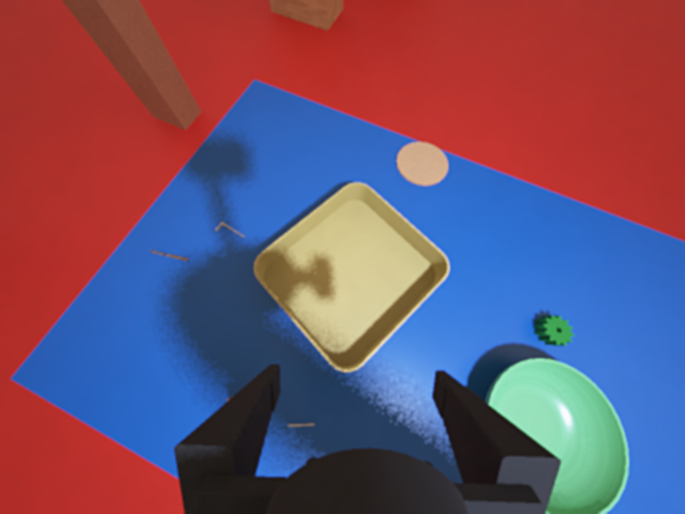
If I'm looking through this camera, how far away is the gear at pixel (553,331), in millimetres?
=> Approximately 369 millimetres.
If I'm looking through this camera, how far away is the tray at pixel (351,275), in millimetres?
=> Approximately 406 millimetres.
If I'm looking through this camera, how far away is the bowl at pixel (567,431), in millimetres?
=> Approximately 342 millimetres.
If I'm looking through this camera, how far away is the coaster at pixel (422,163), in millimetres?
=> Approximately 479 millimetres.
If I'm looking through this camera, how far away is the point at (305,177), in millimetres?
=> Approximately 467 millimetres.
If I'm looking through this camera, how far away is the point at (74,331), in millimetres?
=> Approximately 369 millimetres.
